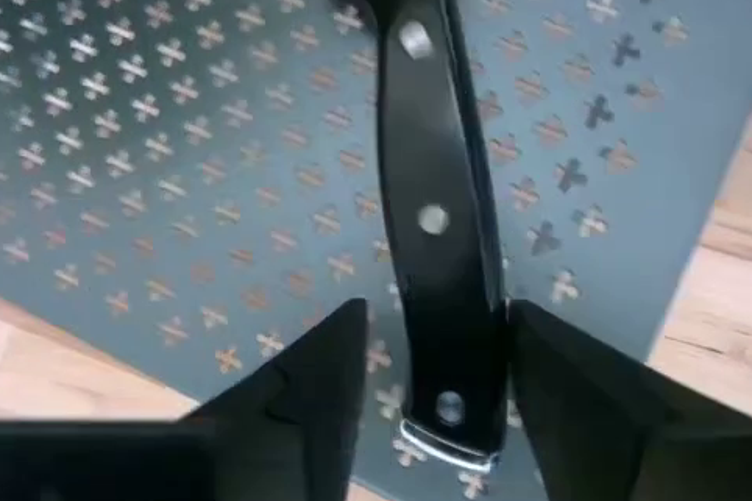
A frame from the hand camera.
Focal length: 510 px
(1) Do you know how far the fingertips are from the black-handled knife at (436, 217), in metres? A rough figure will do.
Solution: 0.02 m, roughly.
